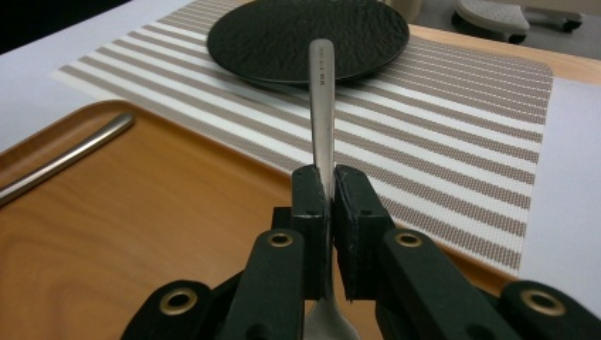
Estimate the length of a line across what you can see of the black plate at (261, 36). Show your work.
Physical size ≈ 19.8 cm
Opposite edges: (207, 41), (407, 41)
Size in the image = 407 - 207 = 200 px
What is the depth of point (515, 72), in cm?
28.7
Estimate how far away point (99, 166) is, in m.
0.227
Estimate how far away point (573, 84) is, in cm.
27.2
